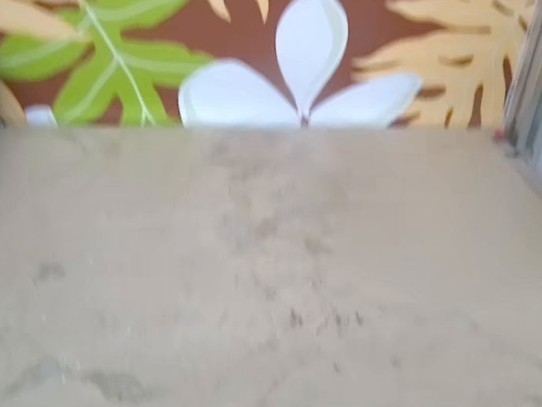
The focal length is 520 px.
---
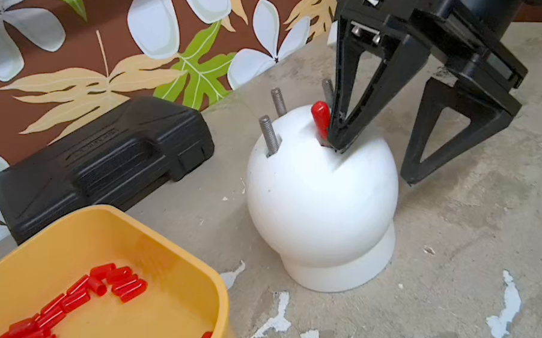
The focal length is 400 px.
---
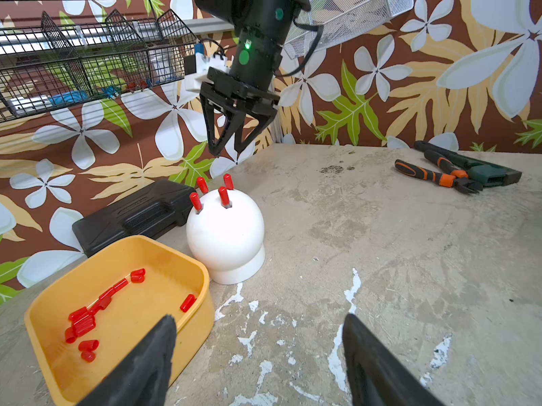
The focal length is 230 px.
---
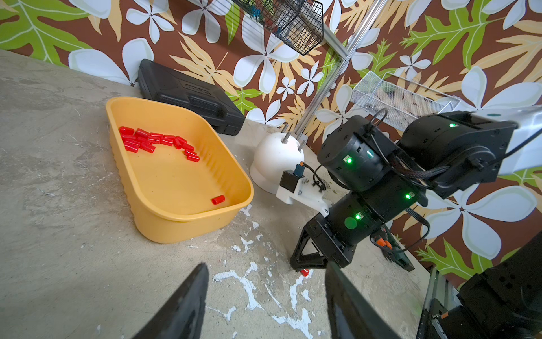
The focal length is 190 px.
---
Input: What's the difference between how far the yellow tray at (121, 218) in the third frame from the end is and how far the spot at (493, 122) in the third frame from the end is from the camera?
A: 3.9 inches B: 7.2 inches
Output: A
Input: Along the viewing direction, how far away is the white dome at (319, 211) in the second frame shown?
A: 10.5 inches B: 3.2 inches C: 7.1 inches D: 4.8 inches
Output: A
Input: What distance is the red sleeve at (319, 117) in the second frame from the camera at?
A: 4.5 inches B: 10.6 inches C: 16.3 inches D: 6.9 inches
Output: B
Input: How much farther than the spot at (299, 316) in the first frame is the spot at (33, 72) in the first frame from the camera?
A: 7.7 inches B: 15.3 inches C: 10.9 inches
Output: A
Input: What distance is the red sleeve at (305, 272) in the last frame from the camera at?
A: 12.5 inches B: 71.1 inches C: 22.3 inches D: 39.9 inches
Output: A
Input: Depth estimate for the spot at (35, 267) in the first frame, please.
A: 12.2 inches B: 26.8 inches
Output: A
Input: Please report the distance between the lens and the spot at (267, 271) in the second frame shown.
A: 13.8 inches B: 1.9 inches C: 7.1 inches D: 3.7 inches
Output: A
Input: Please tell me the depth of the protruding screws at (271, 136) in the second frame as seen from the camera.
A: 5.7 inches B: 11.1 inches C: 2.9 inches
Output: B
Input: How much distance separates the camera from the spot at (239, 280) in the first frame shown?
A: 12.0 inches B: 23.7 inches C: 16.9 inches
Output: A
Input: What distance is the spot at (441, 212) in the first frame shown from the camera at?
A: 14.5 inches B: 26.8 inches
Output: A
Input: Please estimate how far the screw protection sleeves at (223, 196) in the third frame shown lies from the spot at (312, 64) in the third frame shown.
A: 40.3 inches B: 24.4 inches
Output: B
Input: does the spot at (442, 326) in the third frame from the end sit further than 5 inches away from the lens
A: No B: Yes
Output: B
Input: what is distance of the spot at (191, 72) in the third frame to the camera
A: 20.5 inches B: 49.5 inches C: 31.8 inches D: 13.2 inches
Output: D
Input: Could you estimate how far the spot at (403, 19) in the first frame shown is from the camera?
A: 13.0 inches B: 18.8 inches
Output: B
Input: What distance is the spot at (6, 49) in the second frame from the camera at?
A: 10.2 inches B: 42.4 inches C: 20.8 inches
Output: C
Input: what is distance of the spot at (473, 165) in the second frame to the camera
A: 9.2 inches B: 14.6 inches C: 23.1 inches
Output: B
